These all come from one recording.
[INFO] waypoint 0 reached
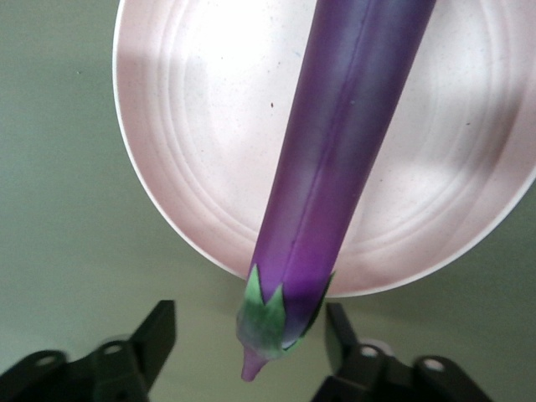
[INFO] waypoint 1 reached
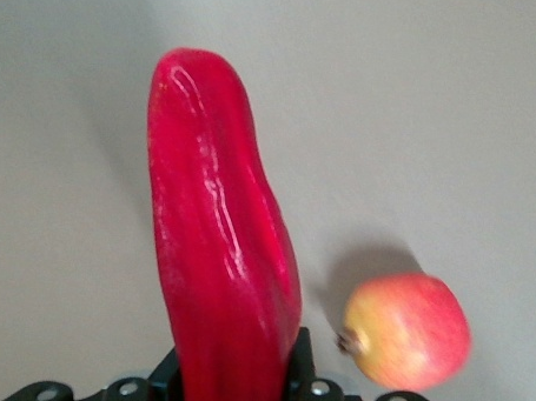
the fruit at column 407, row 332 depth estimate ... 10.6 inches.
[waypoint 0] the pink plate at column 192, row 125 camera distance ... 7.1 inches.
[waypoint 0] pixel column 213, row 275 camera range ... 8.7 inches.
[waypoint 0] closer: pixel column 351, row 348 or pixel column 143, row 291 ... Pixel column 351, row 348.
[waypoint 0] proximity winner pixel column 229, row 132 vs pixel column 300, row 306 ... Pixel column 300, row 306.
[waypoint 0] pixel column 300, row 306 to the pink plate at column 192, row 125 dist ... 4.4 inches.
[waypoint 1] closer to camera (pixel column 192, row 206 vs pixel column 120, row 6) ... Pixel column 192, row 206.
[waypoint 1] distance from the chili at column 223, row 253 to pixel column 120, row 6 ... 10.1 inches.
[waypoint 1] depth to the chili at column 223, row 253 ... 4.5 inches.
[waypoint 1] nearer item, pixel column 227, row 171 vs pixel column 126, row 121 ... Pixel column 227, row 171.
